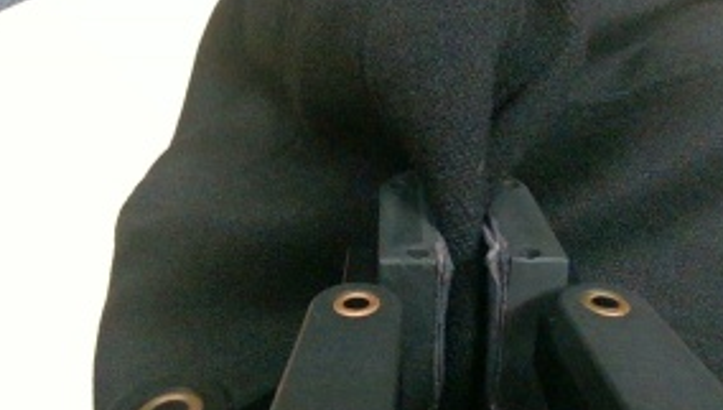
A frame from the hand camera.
> Compute the depth of the surface at column 133, row 169 in camera coordinates. Round it.
~12 in
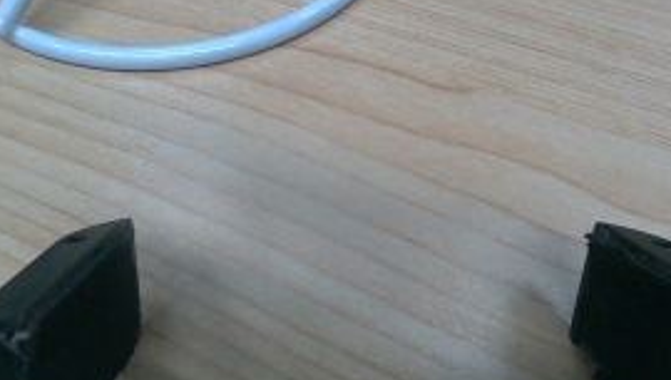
> Compute the depth of the surface at column 311, row 309 in camera coordinates. Round it.
~4 in
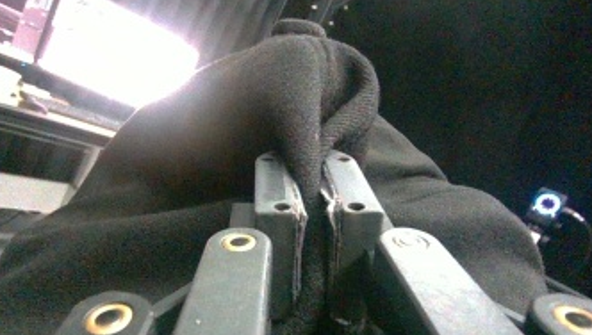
> Compute the depth of the surface at column 580, row 38 in camera coordinates. Round it.
~52 in
